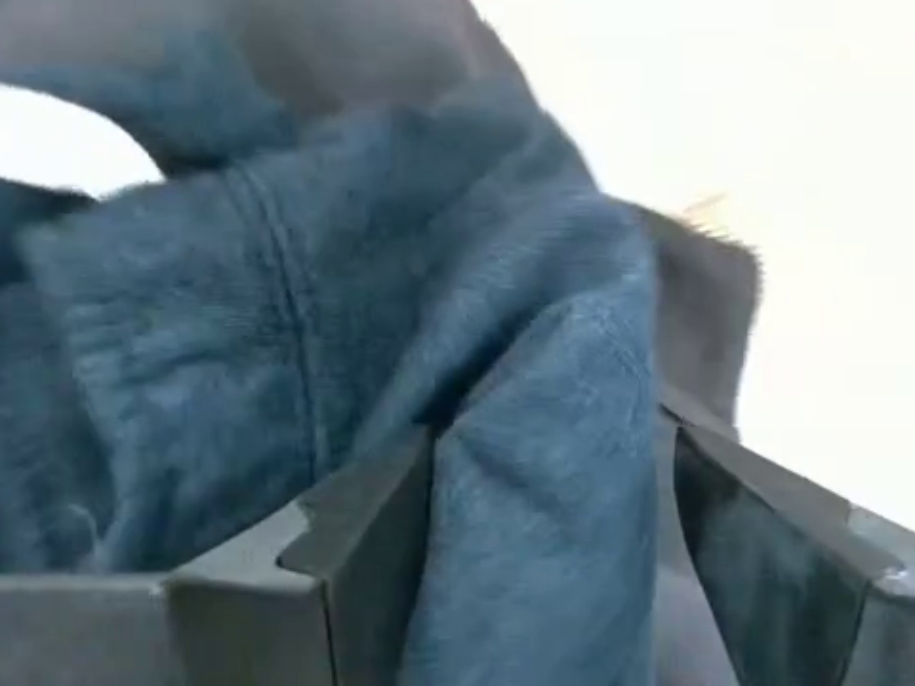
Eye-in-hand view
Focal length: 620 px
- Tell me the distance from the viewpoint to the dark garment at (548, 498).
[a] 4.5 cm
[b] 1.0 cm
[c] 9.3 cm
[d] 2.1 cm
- c
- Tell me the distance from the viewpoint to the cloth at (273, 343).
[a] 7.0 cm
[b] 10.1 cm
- b
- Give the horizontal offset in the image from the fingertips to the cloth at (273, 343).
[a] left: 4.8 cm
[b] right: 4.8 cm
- a
